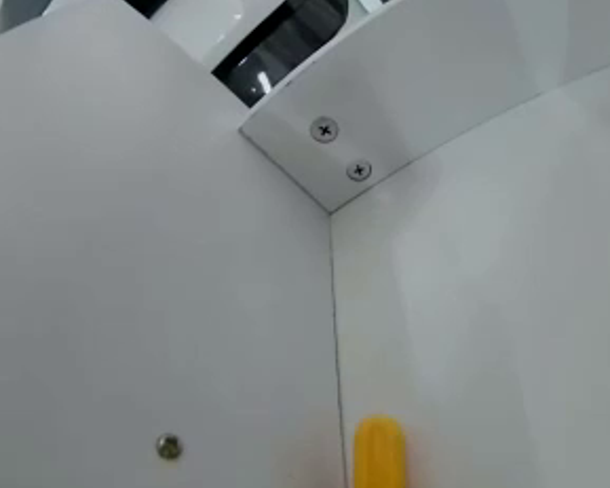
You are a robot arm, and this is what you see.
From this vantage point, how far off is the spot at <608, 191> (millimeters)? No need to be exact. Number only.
97
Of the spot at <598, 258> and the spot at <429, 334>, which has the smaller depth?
spot at <598, 258>
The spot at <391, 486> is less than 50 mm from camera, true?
No.
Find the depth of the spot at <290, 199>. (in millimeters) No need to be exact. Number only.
198
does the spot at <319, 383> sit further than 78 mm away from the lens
Yes.
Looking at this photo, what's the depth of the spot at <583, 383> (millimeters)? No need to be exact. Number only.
70
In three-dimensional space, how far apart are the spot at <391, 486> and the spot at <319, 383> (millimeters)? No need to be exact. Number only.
57
